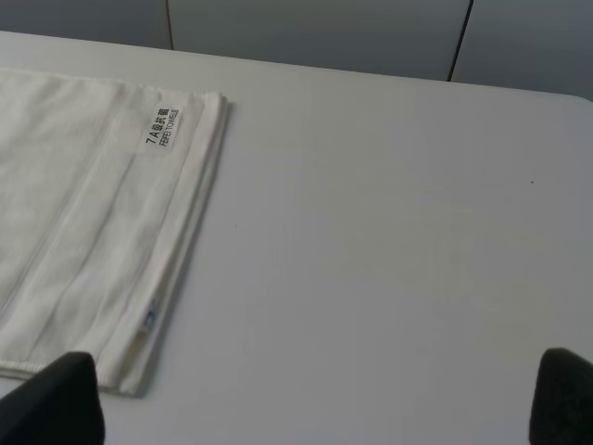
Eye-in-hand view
How far forward of the tool tip is the towel at (83,213), along the tool axis?
Answer: ~352 millimetres
Left or right: where is the towel at (83,213) relative to the jaws?
Answer: left
